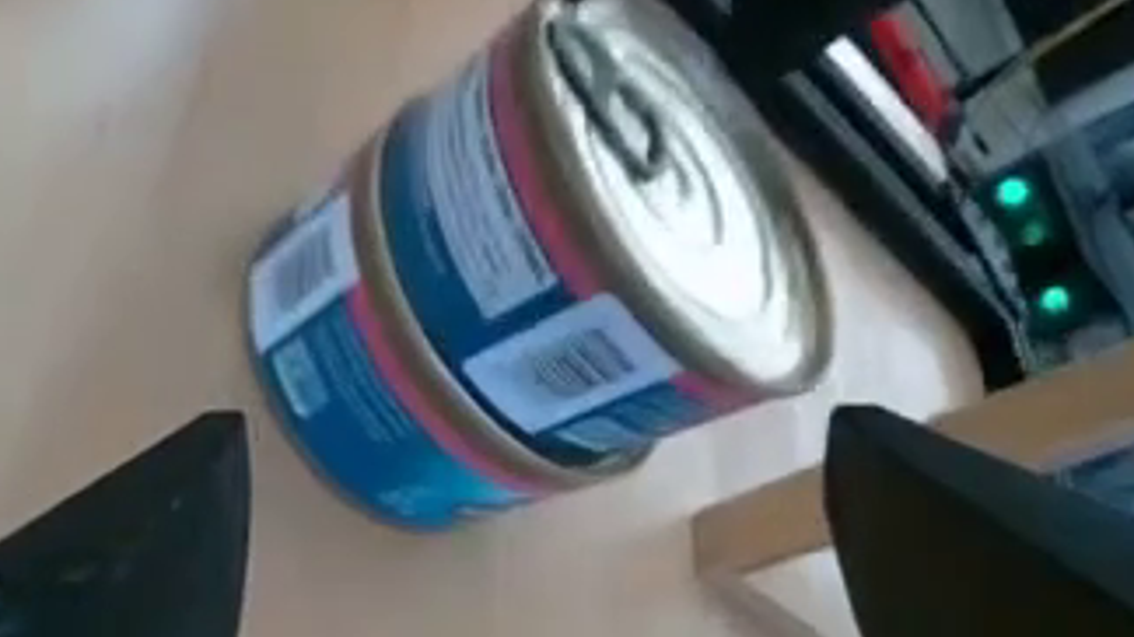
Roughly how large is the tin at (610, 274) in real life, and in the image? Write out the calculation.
True size ≈ 7.3 cm
Edge pixels: (520, 20), (668, 435)
Size in pixels = √((668 − 520)² + (435 − 20)²) = 441 px
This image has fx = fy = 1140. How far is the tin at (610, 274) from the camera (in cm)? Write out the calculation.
Depth = focal length × true size / size in pixels = 1140 × 7.3 / 441 = 18.9 cm
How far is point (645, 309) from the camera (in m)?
0.173
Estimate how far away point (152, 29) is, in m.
0.248
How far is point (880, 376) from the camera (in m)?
0.466
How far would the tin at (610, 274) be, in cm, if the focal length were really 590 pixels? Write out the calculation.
Depth = focal length × true size / size in pixels = 590 × 7.3 / 441 = 9.8 cm
